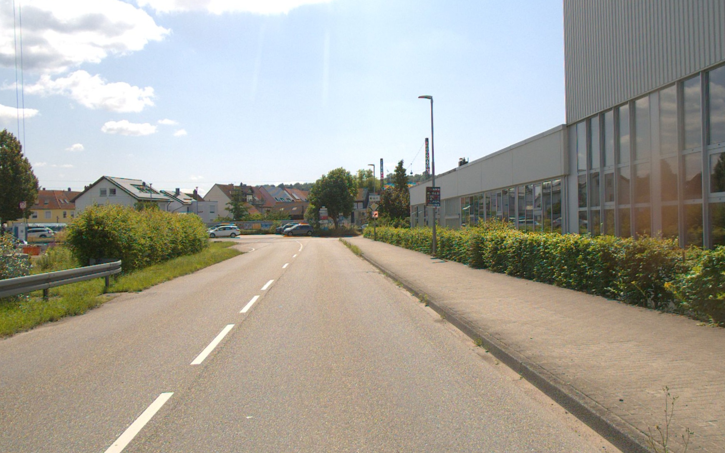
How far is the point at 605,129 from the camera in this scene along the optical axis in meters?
21.4

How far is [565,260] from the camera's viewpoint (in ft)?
45.5

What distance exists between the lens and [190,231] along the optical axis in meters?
36.6

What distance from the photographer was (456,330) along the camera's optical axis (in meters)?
9.80

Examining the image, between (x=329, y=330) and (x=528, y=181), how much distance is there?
17.0 metres

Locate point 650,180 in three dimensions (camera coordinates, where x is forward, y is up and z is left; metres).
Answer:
(16.09, 1.04, -6.94)

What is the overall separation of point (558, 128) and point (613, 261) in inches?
429

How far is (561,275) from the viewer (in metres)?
14.1

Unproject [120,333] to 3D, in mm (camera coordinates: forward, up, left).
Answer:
(10335, -1558, 3679)

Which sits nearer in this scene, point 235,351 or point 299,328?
point 235,351

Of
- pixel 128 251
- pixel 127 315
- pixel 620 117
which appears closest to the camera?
pixel 127 315

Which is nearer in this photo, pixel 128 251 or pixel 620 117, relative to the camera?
pixel 620 117

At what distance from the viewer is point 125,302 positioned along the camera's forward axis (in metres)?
15.5

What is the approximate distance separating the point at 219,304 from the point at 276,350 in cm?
555

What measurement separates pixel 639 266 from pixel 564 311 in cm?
149

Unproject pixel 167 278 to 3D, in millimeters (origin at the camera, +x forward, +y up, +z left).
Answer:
(21891, -1596, 6316)

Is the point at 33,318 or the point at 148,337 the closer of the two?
the point at 148,337

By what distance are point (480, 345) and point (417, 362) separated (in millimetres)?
1346

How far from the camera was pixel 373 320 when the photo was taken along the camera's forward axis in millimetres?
11062

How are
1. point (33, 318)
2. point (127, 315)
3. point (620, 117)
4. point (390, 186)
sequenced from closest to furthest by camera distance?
1. point (33, 318)
2. point (127, 315)
3. point (620, 117)
4. point (390, 186)

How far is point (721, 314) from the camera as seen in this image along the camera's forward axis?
8457 millimetres

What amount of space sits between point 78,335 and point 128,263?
13.1 m

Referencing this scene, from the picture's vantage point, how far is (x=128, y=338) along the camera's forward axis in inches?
385
